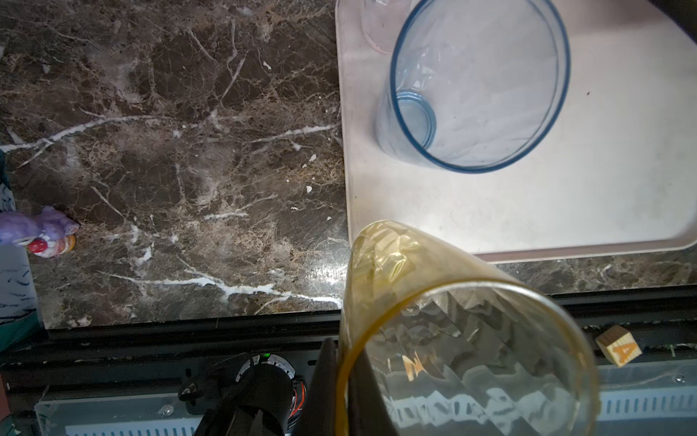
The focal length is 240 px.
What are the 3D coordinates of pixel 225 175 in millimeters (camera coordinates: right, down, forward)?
(-123, -35, 261)

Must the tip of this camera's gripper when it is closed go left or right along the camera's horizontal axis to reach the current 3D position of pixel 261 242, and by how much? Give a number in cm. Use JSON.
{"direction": "left", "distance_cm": 8.7}

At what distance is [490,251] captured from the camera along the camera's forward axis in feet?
0.885

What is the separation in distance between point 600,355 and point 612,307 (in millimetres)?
55

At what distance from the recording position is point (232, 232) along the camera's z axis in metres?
0.269

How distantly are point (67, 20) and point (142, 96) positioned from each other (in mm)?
95

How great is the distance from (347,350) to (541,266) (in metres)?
0.298

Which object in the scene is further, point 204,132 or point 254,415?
point 204,132

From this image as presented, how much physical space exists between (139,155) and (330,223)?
21.1 cm

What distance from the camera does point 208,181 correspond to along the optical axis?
262mm

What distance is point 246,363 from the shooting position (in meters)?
0.272

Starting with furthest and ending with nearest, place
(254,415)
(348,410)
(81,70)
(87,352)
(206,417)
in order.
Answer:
(87,352)
(81,70)
(254,415)
(206,417)
(348,410)

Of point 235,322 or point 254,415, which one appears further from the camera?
point 235,322

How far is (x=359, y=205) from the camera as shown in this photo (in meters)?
0.261

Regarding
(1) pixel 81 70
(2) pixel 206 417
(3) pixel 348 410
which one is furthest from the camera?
(1) pixel 81 70

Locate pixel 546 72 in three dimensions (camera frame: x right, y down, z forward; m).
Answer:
(0.100, -0.063, 0.119)

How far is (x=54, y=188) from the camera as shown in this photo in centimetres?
26.3

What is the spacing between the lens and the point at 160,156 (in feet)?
0.848

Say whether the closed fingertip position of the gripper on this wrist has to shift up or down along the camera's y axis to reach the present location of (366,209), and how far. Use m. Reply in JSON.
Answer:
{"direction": "up", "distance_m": 0.052}

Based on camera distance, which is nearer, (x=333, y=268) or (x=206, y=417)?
(x=206, y=417)

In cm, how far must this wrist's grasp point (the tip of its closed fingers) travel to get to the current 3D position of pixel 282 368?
23.0

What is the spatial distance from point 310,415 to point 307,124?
23.5cm

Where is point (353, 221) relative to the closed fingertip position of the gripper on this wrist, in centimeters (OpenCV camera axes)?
(1.3, -4.0, 16.9)

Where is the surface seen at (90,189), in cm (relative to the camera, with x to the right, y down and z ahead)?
(-27.0, -2.1, 26.3)

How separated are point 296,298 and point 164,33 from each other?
11.36 inches

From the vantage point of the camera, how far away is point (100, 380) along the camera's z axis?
0.293m

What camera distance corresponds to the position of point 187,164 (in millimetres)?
260
